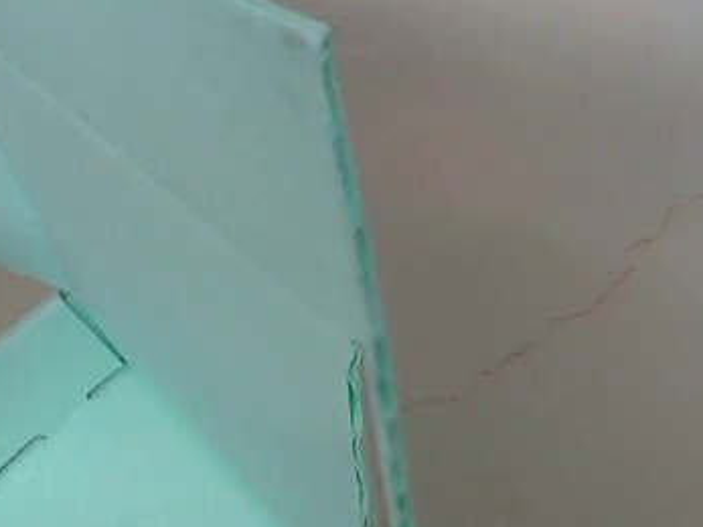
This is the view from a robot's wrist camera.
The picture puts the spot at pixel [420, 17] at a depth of 33.4 centimeters.
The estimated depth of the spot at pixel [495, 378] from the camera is 24.4 centimeters.
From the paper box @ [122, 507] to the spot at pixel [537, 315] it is 14.1 centimeters.
